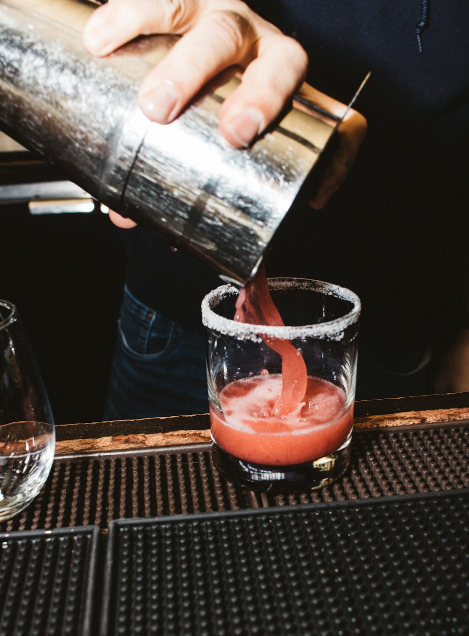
> Work out how far the glass base at (283, 473) is from the camera's viewpoint.
1. 0.22m 2. 0.10m 3. 0.47m
3
> Okay, and how long is the glass base at (283, 473)?
1. 0.07m 2. 0.03m
1
